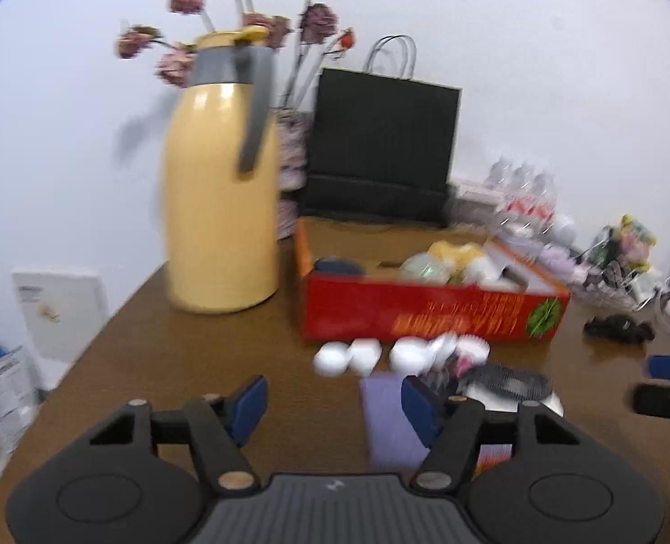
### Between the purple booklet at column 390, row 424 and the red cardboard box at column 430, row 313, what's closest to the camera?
purple booklet

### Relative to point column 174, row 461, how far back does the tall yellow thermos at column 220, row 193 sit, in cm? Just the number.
13.4

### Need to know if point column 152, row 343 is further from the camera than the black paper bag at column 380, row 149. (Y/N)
N.

